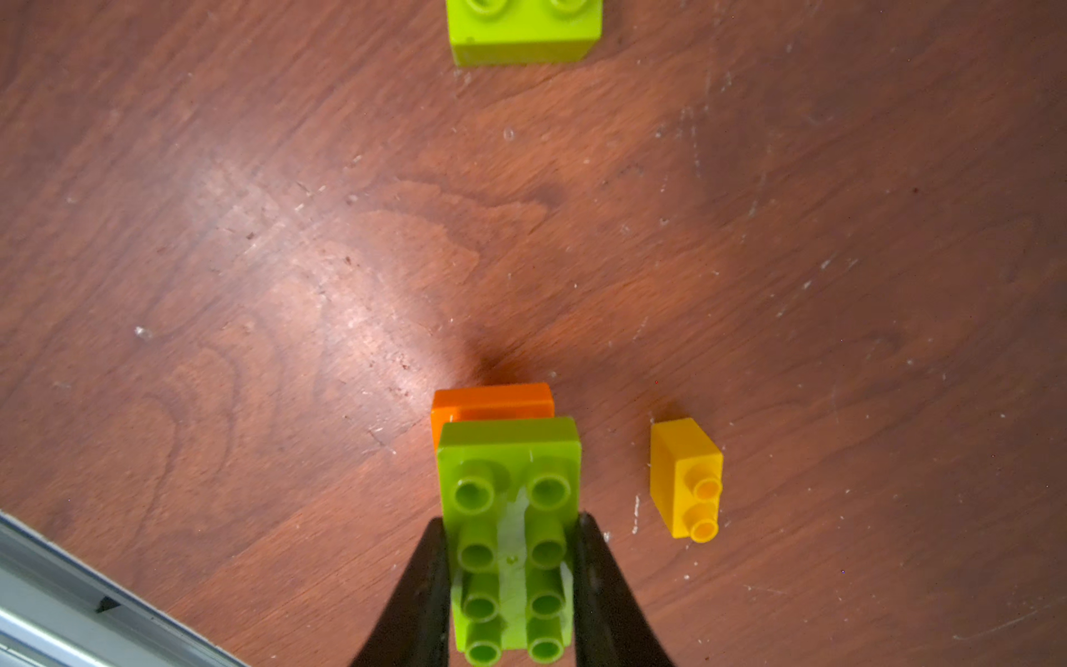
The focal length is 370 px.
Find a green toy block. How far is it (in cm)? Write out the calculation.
Position in the image: (498, 31)
Endpoints: (449, 33), (601, 33)
Size in pixels = 601 - 449 = 152 px
Physical size ≈ 3.2 cm
Distance = focal length · physical size / size in pixels = 370 · 3.2 / 152 = 7.8 cm
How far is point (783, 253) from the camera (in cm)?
11.9
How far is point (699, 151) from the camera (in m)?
0.107
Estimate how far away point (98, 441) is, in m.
0.121
